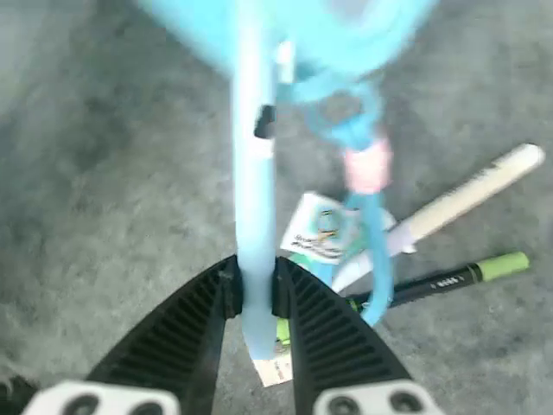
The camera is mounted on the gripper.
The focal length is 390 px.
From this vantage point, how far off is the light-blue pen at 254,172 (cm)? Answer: Approximately 11.4 cm.
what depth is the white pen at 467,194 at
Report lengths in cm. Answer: I'd estimate 19.6 cm.
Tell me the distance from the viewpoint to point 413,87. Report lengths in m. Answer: About 0.188 m.
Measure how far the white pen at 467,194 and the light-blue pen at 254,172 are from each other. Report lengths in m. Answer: It's about 0.129 m.
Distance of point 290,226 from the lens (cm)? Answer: I'd say 20.4 cm.
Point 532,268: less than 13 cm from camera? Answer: no
